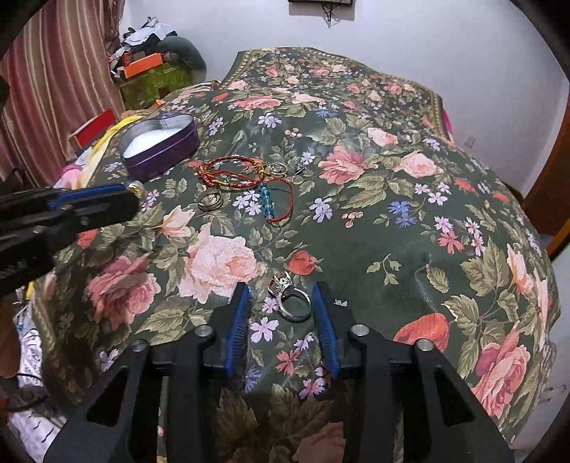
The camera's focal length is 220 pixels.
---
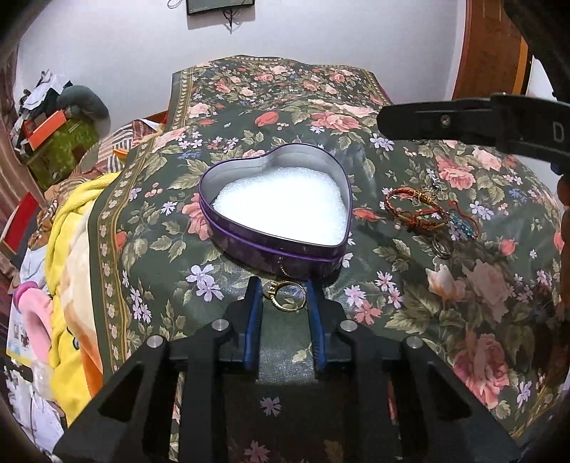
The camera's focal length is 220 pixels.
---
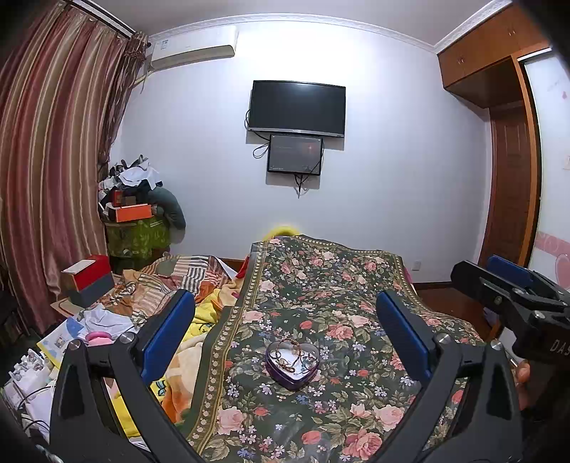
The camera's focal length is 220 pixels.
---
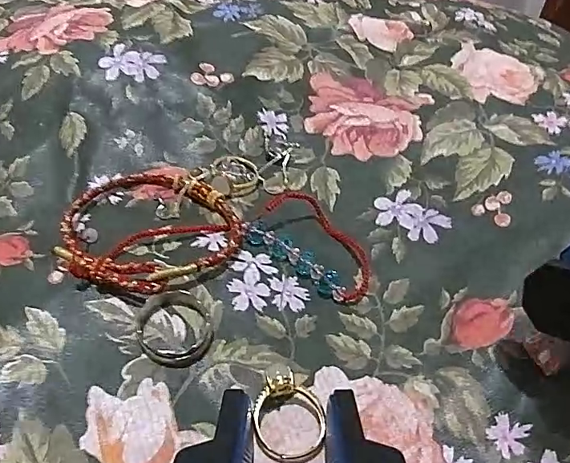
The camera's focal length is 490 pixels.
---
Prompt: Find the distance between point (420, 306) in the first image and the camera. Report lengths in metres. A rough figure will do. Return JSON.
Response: {"result_m": 0.08}

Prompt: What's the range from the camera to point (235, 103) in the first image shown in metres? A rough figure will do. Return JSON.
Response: {"result_m": 0.26}

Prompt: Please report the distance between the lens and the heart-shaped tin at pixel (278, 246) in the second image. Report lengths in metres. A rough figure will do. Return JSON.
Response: {"result_m": 0.11}

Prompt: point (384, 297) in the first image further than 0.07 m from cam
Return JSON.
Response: {"result": true}

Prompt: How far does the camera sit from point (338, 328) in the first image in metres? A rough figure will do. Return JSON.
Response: {"result_m": 0.08}

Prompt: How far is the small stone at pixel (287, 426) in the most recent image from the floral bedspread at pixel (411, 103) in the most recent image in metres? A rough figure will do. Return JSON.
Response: {"result_m": 0.15}

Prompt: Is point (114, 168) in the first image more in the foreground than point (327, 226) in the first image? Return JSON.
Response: {"result": false}

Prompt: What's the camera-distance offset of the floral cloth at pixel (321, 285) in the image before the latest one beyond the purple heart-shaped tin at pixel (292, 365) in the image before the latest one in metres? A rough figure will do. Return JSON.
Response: {"result_m": 0.46}

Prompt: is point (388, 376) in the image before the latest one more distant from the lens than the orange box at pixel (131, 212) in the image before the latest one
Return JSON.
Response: {"result": false}

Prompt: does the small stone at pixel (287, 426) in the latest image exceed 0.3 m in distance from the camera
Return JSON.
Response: {"result": false}

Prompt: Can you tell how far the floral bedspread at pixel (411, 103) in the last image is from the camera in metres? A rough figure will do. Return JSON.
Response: {"result_m": 0.21}

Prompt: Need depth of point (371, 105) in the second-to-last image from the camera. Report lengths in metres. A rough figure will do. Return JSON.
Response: {"result_m": 1.49}

